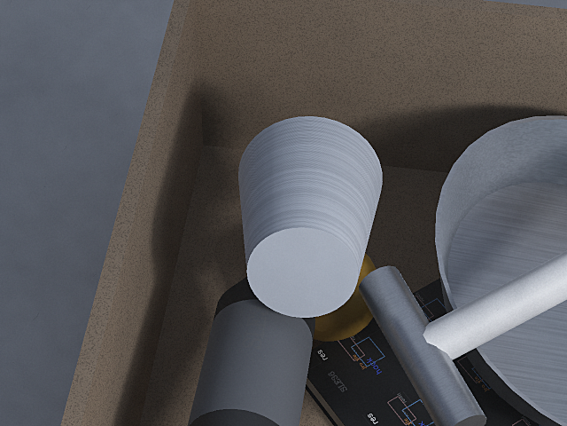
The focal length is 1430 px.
The direct distance between the cup @ 307,213 and the bottle @ 252,364 works out to 0.090 m.
The point at 14,224 appears at a camera distance of 1.036 m.
In this photo, of the point at 0,243 and the bottle @ 252,364, the more distant one is the point at 0,243.
The z-distance from the camera to the cup @ 307,213 is 0.803 m.
The estimated depth of the point at 447,232 from the camera is 0.907 m.
Of the point at 112,402 and the point at 559,0, the camera is farther from the point at 559,0.
The estimated depth of the point at 229,323 from the camera is 0.837 m.
As far as I can tell, the point at 297,311 is 0.827 m from the camera.
